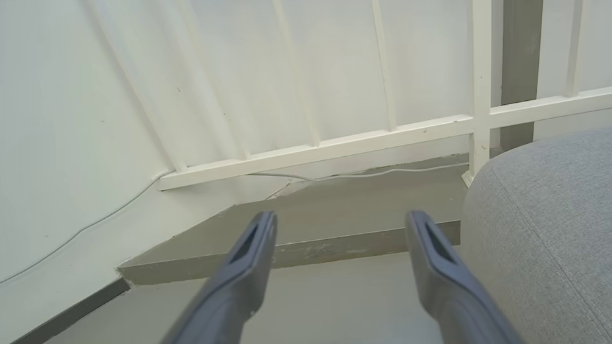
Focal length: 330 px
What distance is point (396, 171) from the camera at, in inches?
37.4
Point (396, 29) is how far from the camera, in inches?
29.6
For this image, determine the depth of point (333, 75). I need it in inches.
31.7
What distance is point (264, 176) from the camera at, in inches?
40.0
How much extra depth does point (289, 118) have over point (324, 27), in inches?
5.0
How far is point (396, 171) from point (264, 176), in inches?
15.9
